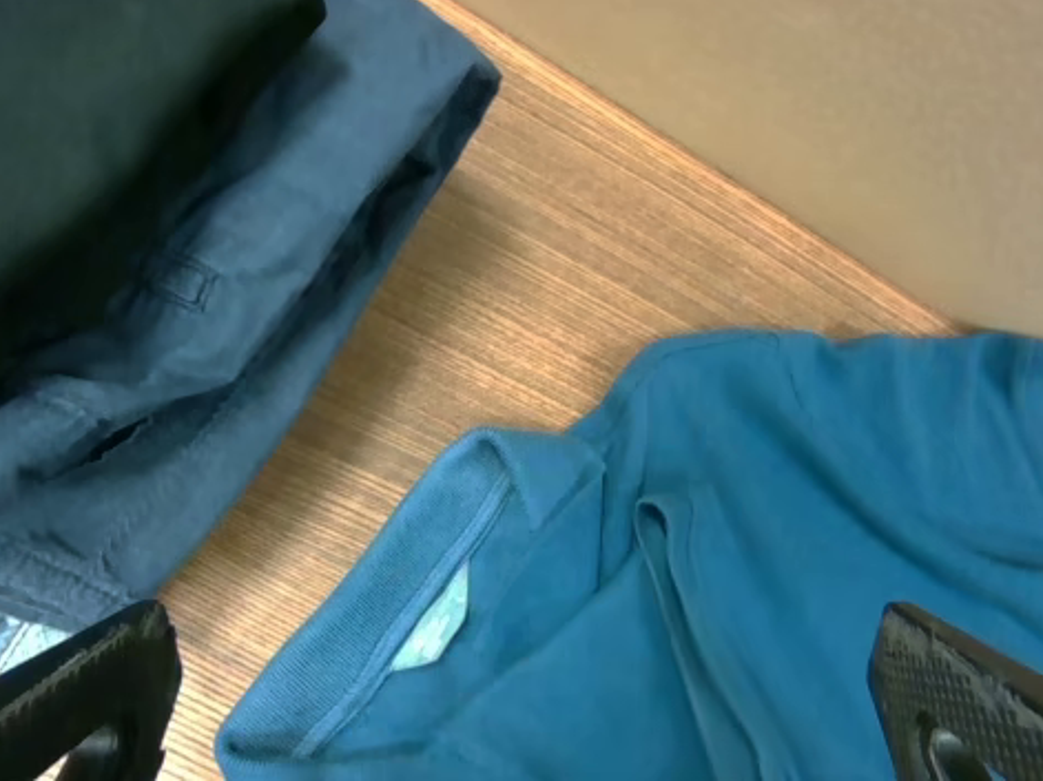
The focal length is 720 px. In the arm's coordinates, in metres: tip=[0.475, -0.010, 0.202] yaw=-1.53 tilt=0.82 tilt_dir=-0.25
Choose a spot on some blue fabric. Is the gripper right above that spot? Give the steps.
Blue fabric: at (54, 505)
Going straight down, the gripper lands at: (372, 626)
Error right in the image ~ -0.099 m
Error up in the image ~ 0.032 m
Image right, in the arm's axes = (cos(yaw), sin(yaw)) = (cos(-1.53), sin(-1.53)) = (0.041, -0.999)
Image up, in the arm's axes = (-sin(yaw), cos(yaw)) = (0.999, 0.041)
Move = error right * image right + error up * image up = -0.099 * (0.041, -0.999) + 0.032 * (0.999, 0.041) = (0.028, 0.100) m
Target = tip + move = (0.475, -0.010) + (0.028, 0.100) = (0.503, 0.090) m
Distance to move = sqrt(0.028**2 + 0.100**2) = 0.104 m
Lined up (within 0.02 m)? 0.104 >= 0.02, so no
